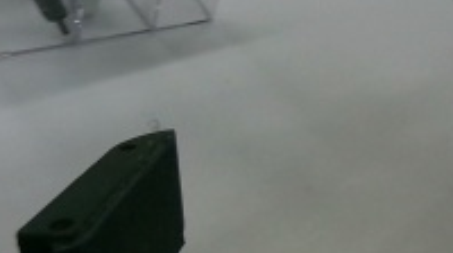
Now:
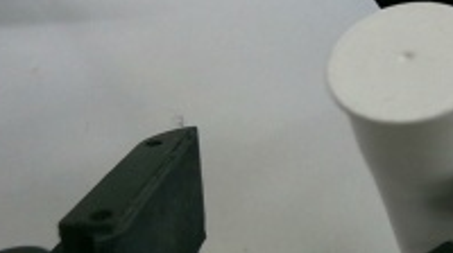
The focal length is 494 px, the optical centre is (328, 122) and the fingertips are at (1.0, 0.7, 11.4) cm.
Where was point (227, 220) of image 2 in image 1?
[376, 166]
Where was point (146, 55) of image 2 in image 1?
[300, 56]
